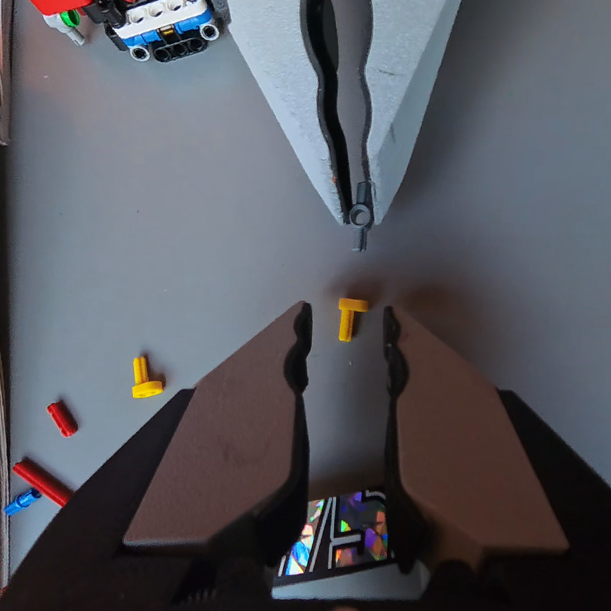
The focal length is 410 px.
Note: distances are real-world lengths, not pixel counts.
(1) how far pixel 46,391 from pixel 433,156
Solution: approx. 18.9 cm
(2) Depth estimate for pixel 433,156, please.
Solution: approx. 16.6 cm
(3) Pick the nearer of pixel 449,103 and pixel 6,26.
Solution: pixel 449,103
